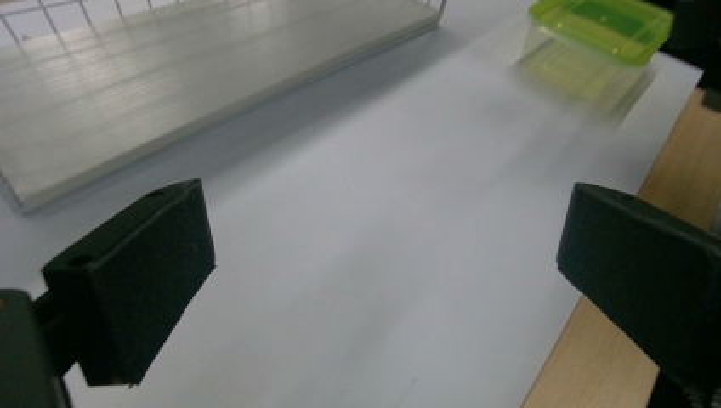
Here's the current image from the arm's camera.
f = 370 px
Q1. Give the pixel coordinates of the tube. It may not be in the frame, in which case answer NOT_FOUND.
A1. NOT_FOUND

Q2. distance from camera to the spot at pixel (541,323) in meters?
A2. Its depth is about 0.206 m.

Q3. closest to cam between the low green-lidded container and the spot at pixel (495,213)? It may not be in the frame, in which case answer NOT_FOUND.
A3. That's the spot at pixel (495,213).

